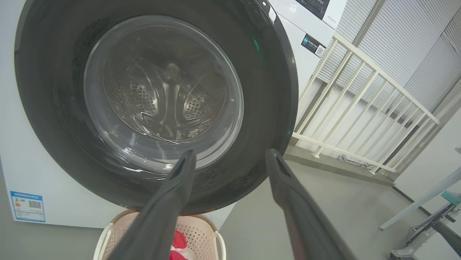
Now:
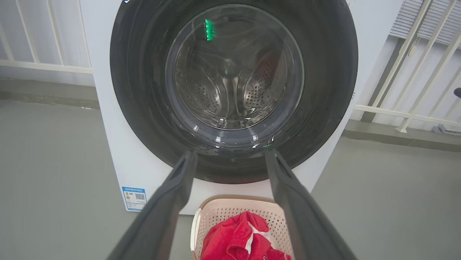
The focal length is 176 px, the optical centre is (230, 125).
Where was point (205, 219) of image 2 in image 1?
[117, 235]
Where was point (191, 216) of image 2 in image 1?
[99, 230]
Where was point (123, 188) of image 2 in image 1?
[12, 193]
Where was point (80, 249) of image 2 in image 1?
out of view
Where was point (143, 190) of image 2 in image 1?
[40, 198]
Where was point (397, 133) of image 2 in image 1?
[312, 158]
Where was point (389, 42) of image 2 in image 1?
[315, 83]
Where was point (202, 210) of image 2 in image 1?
[114, 224]
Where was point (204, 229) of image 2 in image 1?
[112, 246]
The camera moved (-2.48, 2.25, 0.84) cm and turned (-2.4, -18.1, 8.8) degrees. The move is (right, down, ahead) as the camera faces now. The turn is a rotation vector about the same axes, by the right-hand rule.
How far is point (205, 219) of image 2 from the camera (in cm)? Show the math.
Match in image 1: (117, 235)
Lens distortion: small
Without the rotation = (117, 235) rotated by (2.4, 18.1, -8.8) degrees = (200, 223)
Shift in x = 200 - 205 = -5 px, too small to triangulate
Depth by eye ≈ 48.6 cm
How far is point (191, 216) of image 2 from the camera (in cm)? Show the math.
Match in image 1: (99, 230)
Lens distortion: too large to triangulate
Depth by eye ≈ 57.5 cm
